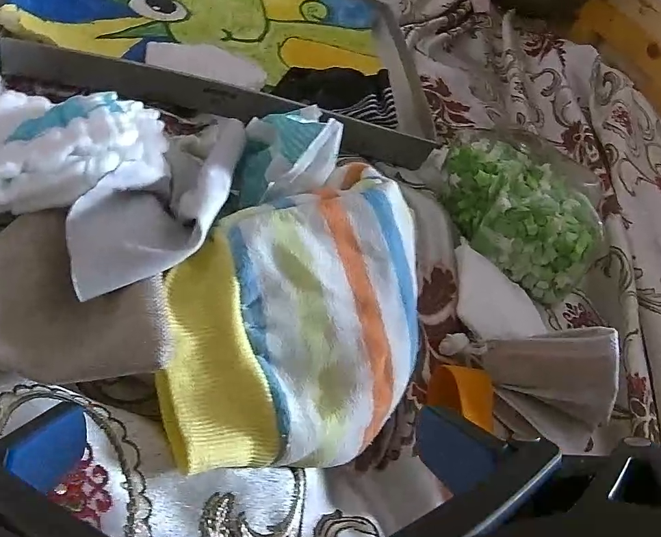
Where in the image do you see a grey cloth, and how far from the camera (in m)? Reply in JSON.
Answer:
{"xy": [27, 312], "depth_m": 0.164}

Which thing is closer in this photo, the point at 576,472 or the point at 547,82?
the point at 576,472

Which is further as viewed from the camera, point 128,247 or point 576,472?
point 128,247

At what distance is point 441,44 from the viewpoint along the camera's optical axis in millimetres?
658

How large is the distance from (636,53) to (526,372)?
63.5 cm

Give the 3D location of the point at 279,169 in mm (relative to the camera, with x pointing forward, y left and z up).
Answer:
(230, 23, 45)

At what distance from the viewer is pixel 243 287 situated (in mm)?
194

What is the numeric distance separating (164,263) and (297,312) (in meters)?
0.055

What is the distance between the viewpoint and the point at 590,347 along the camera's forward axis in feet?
0.800

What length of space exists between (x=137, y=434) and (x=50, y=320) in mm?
53

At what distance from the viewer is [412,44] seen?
0.595 metres

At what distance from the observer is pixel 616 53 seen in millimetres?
661

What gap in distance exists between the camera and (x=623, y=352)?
319 millimetres

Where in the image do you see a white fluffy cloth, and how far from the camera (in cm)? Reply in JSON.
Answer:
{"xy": [40, 148], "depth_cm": 18.0}

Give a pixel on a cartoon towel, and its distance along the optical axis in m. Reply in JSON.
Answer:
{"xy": [232, 4], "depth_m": 0.456}

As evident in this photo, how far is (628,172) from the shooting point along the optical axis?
0.467m

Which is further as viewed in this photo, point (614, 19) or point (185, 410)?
point (614, 19)

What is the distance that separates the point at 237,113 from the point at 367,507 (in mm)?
277

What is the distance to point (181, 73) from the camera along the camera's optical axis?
32.2 cm

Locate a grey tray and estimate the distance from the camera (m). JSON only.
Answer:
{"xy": [218, 103], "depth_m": 0.346}

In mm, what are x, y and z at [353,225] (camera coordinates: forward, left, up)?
(220, -10, 18)

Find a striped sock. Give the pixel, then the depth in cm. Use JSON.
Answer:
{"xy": [313, 306], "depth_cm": 20.1}
